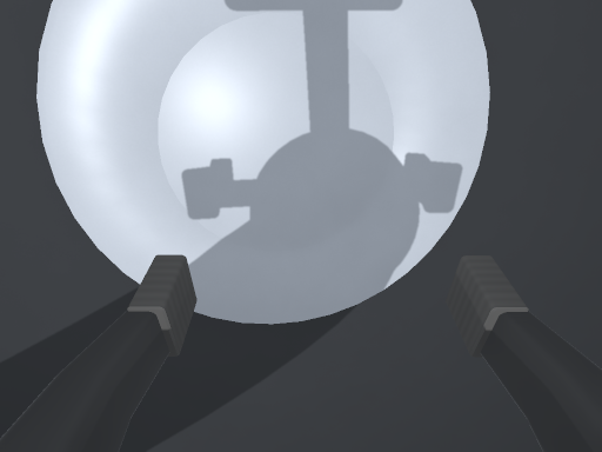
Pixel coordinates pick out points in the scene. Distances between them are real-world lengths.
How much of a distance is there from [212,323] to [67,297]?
0.276 feet

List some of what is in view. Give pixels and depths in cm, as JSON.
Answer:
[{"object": "plate", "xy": [265, 140], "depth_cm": 17.1}]

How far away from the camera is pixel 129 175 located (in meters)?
0.164

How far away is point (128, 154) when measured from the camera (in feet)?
0.526

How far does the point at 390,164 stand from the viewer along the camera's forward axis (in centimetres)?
18.6

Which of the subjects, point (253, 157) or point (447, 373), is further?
point (447, 373)

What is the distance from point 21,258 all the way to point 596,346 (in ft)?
1.383

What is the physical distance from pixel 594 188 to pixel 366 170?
154 millimetres

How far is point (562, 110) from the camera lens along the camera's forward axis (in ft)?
0.625

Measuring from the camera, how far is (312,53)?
157 mm

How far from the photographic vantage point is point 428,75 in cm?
16.2

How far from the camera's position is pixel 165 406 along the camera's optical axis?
0.248 m

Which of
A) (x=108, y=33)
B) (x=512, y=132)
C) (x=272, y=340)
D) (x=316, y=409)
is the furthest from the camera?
(x=316, y=409)

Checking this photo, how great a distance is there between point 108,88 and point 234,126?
0.180ft

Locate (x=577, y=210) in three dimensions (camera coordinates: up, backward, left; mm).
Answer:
(10, -222, -180)

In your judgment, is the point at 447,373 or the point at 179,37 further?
the point at 447,373

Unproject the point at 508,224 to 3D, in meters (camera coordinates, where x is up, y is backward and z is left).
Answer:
(0.001, -0.219, -0.134)

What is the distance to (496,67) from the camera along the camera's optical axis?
0.575ft
